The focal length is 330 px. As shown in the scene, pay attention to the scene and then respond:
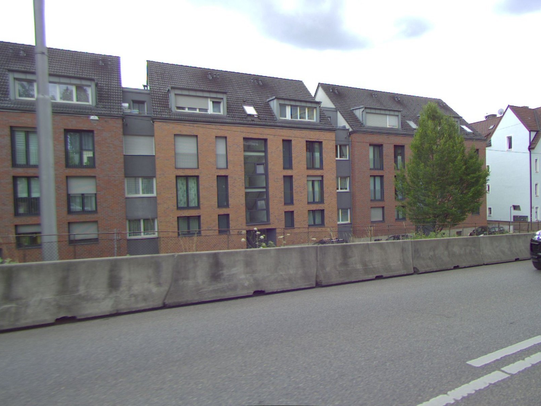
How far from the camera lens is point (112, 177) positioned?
2191 centimetres

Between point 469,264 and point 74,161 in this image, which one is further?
point 74,161

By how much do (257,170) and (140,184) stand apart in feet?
28.0

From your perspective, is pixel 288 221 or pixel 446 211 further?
pixel 288 221

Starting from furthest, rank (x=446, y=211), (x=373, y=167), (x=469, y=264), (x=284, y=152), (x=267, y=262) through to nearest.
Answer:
(x=373, y=167), (x=284, y=152), (x=446, y=211), (x=469, y=264), (x=267, y=262)

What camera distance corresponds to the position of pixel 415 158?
16172mm

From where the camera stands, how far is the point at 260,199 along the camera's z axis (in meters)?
28.1

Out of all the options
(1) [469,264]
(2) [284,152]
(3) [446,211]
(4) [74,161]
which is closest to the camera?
(1) [469,264]

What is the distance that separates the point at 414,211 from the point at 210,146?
1439 centimetres

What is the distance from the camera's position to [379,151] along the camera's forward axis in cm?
3062

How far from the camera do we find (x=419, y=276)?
7.62 metres

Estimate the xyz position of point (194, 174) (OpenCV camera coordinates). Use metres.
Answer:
(-5.49, -2.02, 24.31)

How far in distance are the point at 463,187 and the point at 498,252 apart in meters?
5.97

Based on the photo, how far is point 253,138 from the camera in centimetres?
2874

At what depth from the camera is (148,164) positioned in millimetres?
23403

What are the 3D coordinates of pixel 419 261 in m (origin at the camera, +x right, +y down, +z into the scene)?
(3.83, 1.43, 8.40)

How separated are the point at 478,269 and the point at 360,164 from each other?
21745mm

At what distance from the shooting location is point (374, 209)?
3049cm

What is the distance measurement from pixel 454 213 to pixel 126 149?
803 inches

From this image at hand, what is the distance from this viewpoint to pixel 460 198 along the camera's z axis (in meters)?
15.1

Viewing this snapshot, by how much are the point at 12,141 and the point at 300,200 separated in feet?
63.1

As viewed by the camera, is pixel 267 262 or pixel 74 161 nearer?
pixel 267 262

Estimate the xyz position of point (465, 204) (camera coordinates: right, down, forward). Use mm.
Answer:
(9444, 78, 15781)
